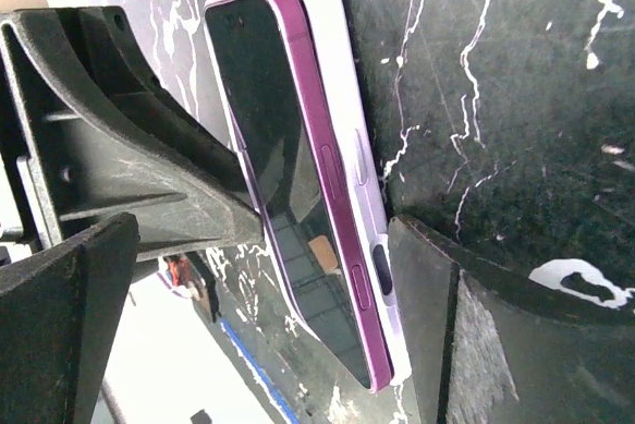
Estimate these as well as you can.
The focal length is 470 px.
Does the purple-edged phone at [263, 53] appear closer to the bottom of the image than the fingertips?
no
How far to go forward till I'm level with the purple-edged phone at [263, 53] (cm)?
~3.7 cm
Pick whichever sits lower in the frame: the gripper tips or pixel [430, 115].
the gripper tips
